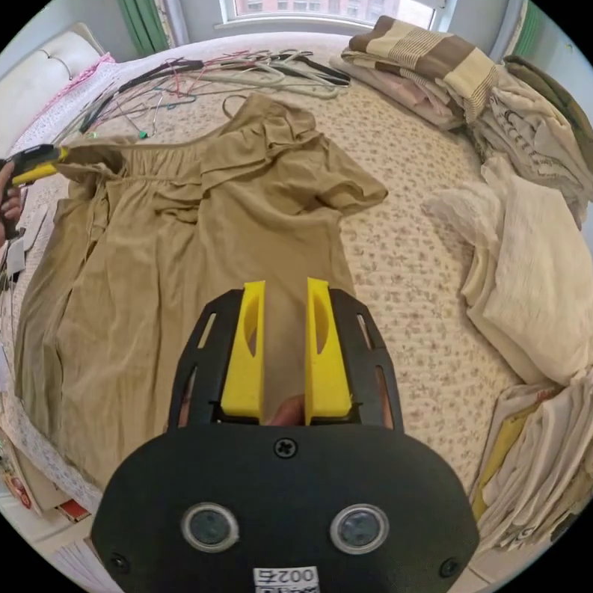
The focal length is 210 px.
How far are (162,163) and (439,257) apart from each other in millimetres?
516

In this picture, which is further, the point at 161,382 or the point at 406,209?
the point at 406,209

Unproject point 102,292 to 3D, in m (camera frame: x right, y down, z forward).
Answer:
(-0.294, -0.004, 0.237)

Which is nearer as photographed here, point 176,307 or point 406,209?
point 176,307

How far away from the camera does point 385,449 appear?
1.78 inches

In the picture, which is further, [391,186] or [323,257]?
[391,186]

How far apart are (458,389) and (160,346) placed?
42.2 cm

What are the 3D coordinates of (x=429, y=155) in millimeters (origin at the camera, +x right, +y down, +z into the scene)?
(303, -310, 352)

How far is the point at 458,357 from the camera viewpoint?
0.823ft

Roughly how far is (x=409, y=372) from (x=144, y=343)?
0.350 m

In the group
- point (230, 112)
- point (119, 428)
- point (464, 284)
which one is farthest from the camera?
point (230, 112)

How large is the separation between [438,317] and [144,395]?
0.419 meters

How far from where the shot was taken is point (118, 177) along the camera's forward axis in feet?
0.899

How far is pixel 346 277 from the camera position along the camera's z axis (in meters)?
0.252

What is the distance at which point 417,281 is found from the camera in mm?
279

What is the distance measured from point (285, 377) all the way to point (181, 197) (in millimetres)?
291

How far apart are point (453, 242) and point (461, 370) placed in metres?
0.209

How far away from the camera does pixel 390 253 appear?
29.0 cm

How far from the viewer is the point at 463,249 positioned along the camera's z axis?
0.296m

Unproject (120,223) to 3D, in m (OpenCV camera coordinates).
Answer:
(-0.271, -0.111, 0.243)

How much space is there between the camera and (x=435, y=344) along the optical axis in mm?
256

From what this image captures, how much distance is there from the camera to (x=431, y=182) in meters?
0.333

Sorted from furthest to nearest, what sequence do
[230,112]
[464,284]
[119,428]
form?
1. [230,112]
2. [464,284]
3. [119,428]
